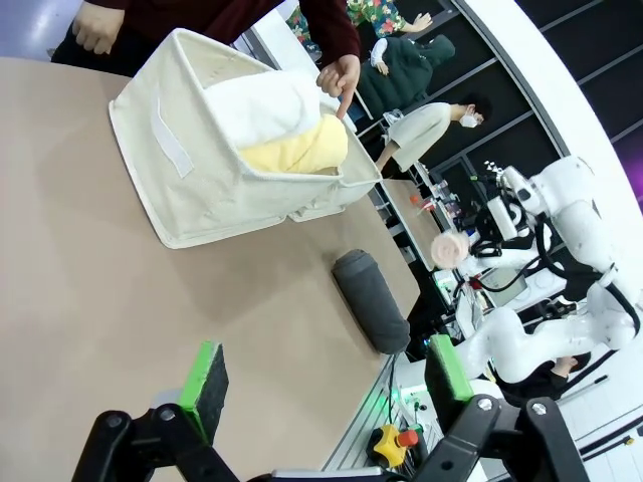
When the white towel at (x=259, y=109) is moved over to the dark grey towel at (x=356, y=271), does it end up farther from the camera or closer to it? Farther.
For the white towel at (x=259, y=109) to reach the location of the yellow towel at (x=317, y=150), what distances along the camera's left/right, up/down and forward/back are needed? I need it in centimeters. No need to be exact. Right 7 centimetres, down 2 centimetres and forward 11 centimetres.
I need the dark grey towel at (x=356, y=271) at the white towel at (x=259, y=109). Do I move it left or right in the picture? Left.
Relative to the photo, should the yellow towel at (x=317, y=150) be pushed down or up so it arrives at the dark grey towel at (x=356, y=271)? Down.
